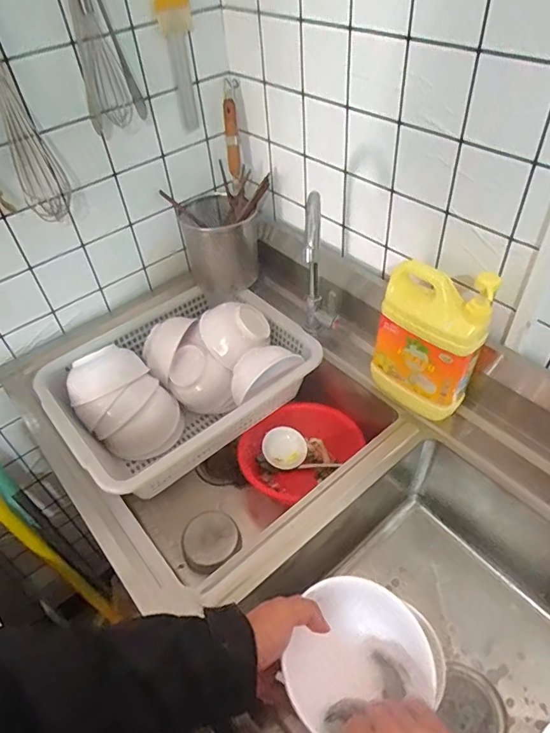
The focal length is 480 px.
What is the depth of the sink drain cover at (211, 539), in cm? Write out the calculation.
Endpoints: (185, 561), (235, 521)
True size ≈ 10.9 cm
Size in pixels = √((235 − 185)² + (561 − 521)²) = 64 px
Distance = focal length × true size ÷ size in pixels = 480 × 10.9 ÷ 64 = 81.8 cm
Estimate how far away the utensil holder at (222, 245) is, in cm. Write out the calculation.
Endpoints: (216, 193), (216, 304)
True size ≈ 22.9 cm
Size in pixels = 304 − 193 = 111 px
Distance = focal length × true size ÷ size in pixels = 480 × 22.9 ÷ 111 = 99.0 cm
